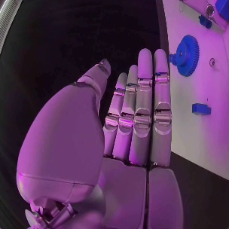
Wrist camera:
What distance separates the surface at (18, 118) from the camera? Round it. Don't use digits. fifty-seven centimetres
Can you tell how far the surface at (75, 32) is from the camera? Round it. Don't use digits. fifty-nine centimetres
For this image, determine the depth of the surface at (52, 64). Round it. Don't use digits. fifty-nine centimetres
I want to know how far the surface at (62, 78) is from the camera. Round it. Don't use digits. fifty-eight centimetres
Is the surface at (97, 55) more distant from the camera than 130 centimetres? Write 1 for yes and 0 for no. 0
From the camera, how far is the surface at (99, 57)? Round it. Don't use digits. fifty-eight centimetres
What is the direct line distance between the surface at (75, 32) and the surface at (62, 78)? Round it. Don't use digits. twenty-nine centimetres
